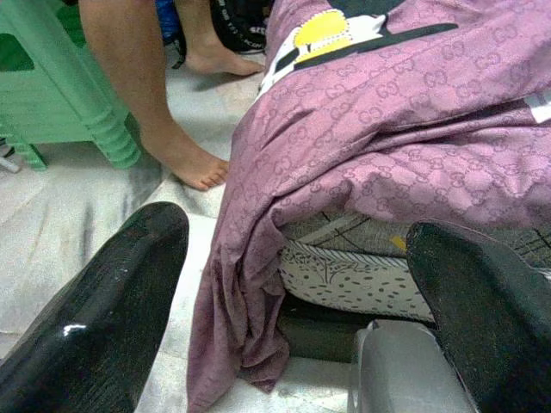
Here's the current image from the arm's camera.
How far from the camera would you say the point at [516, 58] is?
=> Maybe 24.1 cm.
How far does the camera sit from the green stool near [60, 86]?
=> It's roughly 76.1 cm from the lens.
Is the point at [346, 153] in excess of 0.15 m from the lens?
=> Yes.
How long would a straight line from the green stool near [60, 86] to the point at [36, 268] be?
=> I'd say 41.0 cm.
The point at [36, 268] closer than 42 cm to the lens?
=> No.
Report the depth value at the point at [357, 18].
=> About 39.9 cm from the camera.
